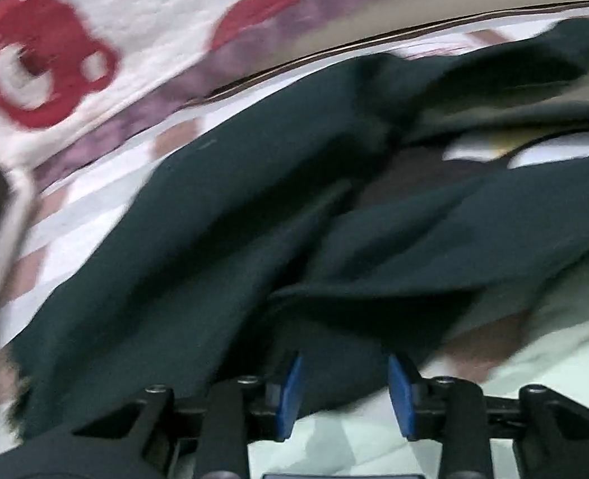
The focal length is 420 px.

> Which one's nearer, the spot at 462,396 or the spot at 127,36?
Of the spot at 462,396 and the spot at 127,36, nearest the camera position is the spot at 462,396.
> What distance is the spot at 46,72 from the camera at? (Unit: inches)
In this image, the depth of the spot at 46,72 is roughly 18.8 inches.
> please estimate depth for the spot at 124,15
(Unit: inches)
The range from the camera to the spot at 124,15 is 17.8 inches.
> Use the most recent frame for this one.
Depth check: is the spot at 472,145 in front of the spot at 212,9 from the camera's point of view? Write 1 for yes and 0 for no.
1
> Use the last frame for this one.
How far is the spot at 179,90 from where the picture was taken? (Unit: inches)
The camera sees the spot at 179,90 at a depth of 20.6 inches.
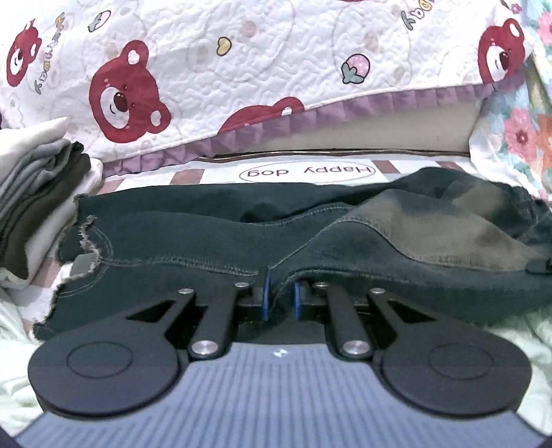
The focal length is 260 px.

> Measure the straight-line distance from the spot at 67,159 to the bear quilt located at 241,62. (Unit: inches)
The distance separating the spot at 67,159 and the bear quilt located at 241,62 is roughly 16.0 inches.
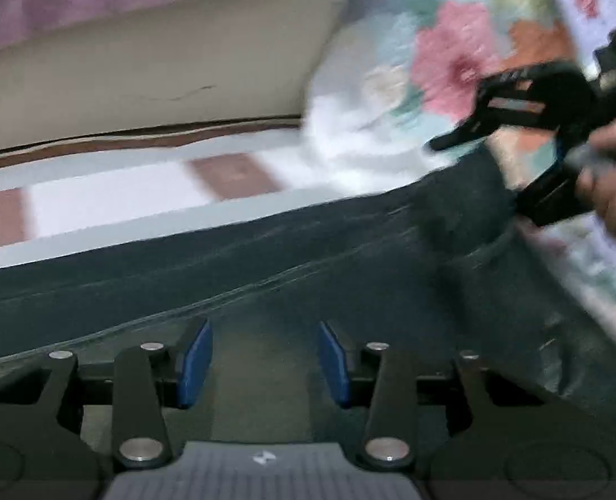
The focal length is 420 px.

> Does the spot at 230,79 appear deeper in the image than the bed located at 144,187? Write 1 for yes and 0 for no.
1
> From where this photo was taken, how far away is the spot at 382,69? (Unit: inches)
The depth at the spot at 382,69 is 16.4 inches.
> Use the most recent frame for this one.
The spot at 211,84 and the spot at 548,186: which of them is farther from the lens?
Between the spot at 548,186 and the spot at 211,84, the one that lies farther from the camera is the spot at 211,84.
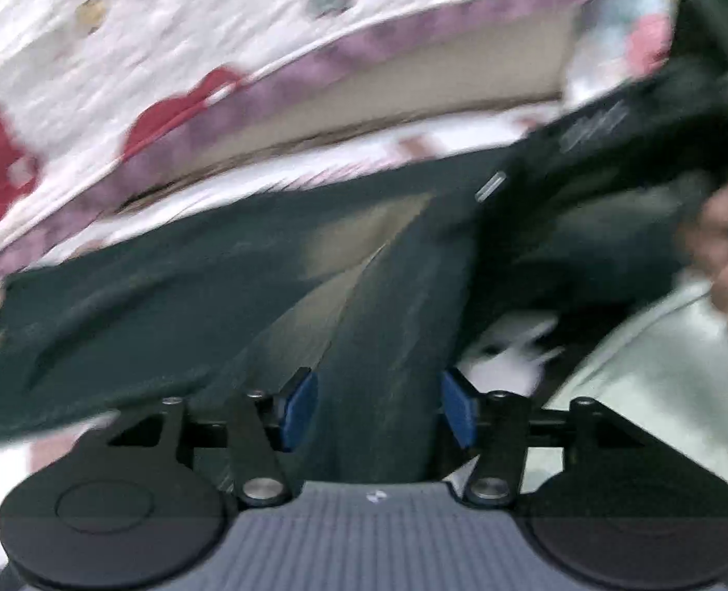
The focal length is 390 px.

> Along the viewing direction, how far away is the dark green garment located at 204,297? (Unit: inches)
From the viewpoint of this photo, the dark green garment located at 204,297 is 12.1 inches away.
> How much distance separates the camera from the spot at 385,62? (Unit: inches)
The spot at 385,62 sits 16.6 inches from the camera.
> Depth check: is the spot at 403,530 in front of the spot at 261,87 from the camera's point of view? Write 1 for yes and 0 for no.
1
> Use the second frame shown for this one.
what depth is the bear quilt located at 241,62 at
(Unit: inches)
Seen from the camera, the bear quilt located at 241,62 lies at a depth of 18.3 inches.
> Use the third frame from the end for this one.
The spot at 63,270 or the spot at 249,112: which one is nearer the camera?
For the spot at 63,270 versus the spot at 249,112, closer to the camera is the spot at 63,270.
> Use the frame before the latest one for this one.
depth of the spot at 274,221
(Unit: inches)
The spot at 274,221 has a depth from the camera of 11.1 inches.
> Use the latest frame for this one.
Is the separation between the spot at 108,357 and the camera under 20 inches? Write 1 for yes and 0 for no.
1
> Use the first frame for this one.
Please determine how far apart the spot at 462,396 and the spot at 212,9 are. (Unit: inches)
From the spot at 462,396 to the spot at 212,9 it is 20.4 inches.
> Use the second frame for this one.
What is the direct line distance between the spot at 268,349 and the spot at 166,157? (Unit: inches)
The segment joining the spot at 268,349 and the spot at 166,157 has a length of 22.7 inches.
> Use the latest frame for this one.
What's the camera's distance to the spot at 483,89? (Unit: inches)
The photo places the spot at 483,89 at a depth of 19.7 inches.
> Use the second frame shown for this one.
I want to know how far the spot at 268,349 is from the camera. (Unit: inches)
The camera sees the spot at 268,349 at a depth of 2.5 inches.
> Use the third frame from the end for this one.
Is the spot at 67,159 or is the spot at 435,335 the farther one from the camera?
Depth comparison of the spot at 67,159 and the spot at 435,335: the farther is the spot at 67,159.
